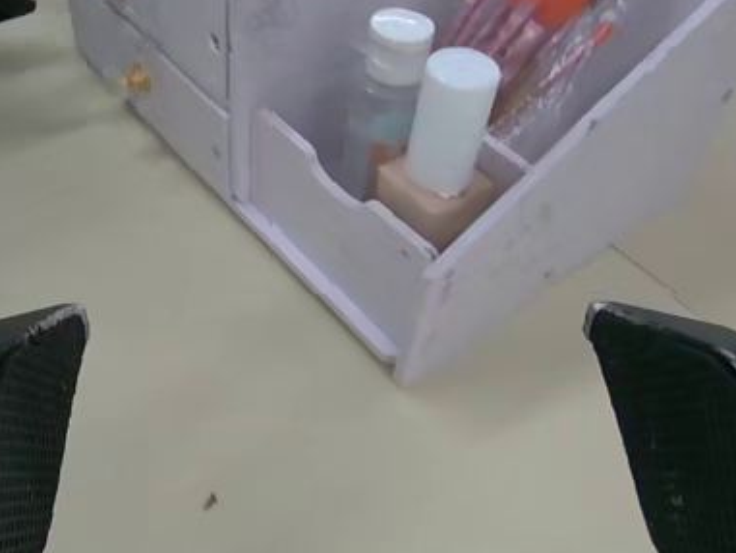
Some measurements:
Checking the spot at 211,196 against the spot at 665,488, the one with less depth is the spot at 665,488.
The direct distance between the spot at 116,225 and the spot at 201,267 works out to 4.5 centimetres.
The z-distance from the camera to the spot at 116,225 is 33.0 centimetres.
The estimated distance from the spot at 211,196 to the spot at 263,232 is 4.6 centimetres.
